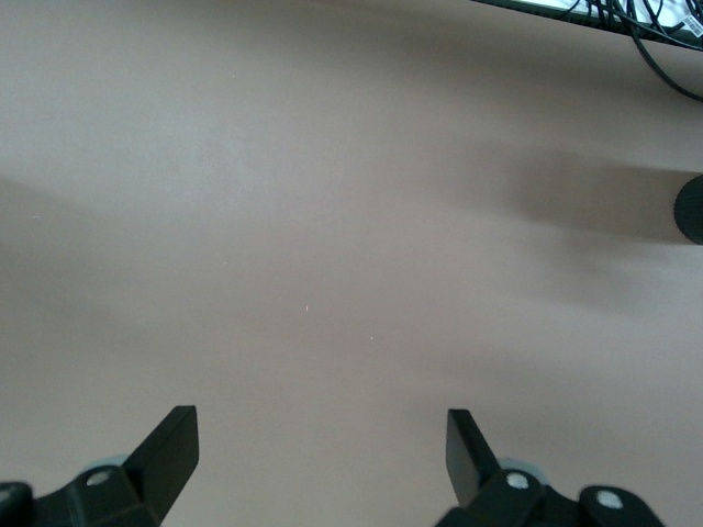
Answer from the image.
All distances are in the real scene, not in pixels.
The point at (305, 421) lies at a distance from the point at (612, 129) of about fifty-seven centimetres.
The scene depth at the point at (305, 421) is sixty centimetres.
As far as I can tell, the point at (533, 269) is fifty-seven centimetres from the camera.
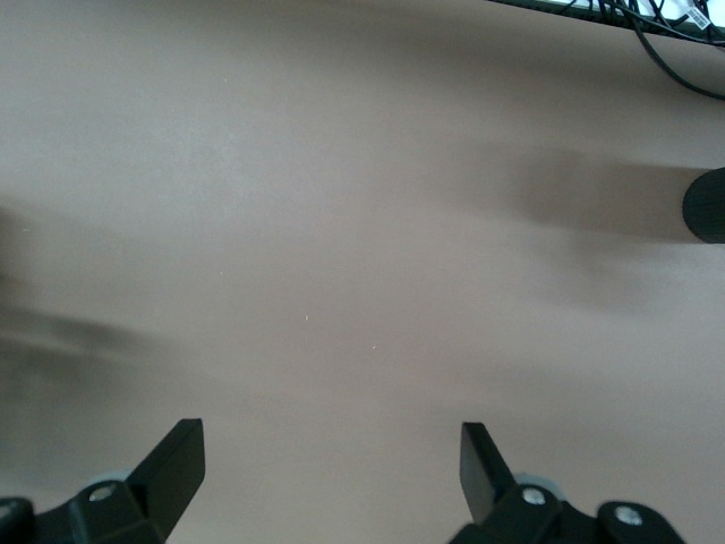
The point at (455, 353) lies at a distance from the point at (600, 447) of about twenty-three centimetres.
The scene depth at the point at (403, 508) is sixty centimetres.
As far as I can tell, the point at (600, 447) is fifty-eight centimetres from the camera.
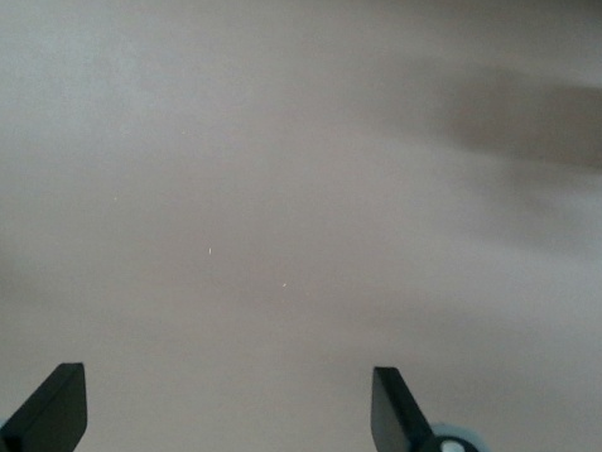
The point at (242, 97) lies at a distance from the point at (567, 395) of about fifty-three centimetres.
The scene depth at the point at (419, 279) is sixty centimetres.
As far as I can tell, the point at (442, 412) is sixty-two centimetres from the camera.
